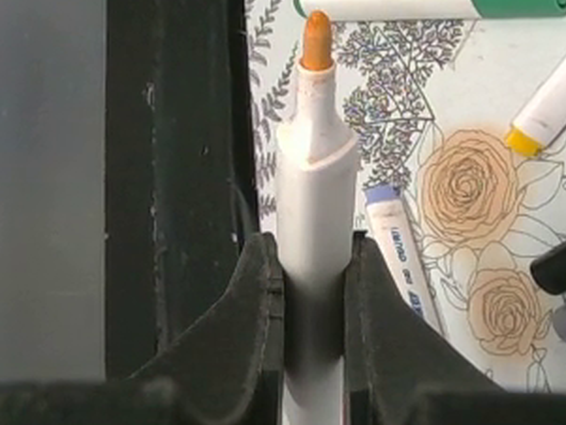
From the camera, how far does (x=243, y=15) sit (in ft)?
1.153

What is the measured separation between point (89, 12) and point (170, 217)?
0.186 metres

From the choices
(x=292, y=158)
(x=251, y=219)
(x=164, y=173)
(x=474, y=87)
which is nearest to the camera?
(x=292, y=158)

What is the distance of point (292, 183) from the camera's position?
11.4 cm

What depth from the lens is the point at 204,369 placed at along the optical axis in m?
0.085

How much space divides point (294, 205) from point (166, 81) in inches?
11.66

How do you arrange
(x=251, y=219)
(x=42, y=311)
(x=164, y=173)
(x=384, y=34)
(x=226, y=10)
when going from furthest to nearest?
1. (x=42, y=311)
2. (x=164, y=173)
3. (x=226, y=10)
4. (x=251, y=219)
5. (x=384, y=34)

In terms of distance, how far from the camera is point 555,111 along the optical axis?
8.18 inches

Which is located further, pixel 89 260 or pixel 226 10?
pixel 89 260

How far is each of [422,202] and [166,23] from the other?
0.214 meters

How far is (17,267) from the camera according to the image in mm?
530

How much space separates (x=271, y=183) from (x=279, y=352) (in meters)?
0.217

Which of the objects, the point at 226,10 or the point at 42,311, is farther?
the point at 42,311

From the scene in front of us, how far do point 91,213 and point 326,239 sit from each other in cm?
34.9

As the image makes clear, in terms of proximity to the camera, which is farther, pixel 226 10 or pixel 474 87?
pixel 226 10

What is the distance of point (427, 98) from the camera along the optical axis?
25.5 cm

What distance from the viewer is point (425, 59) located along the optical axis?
258mm

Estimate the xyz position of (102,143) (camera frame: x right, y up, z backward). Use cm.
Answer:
(-10.7, 4.2, -44.7)

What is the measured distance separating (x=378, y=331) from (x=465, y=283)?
0.146m

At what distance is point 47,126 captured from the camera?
1.703 ft

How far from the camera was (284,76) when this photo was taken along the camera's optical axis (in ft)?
1.042

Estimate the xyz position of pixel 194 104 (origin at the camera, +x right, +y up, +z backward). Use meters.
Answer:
(-0.044, 0.055, -0.373)

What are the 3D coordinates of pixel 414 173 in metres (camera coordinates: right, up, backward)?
(0.046, 0.014, -0.257)
